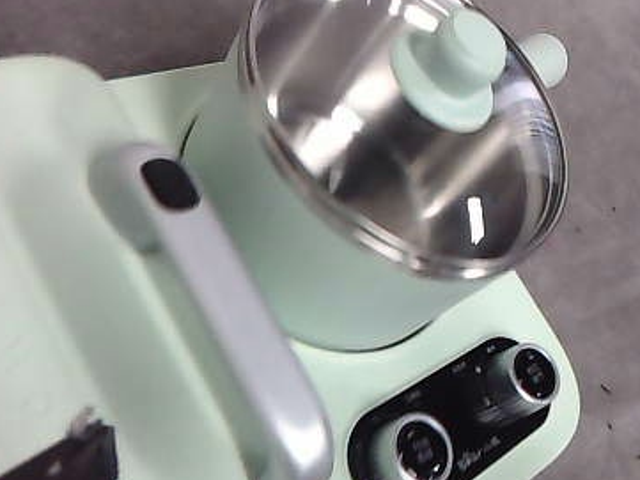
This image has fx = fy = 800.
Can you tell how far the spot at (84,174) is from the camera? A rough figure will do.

12 inches

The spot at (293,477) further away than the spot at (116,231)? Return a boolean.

false

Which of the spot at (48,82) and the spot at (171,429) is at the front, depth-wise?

the spot at (171,429)

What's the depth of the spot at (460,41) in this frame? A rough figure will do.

12 inches

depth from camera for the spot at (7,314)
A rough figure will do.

11 inches

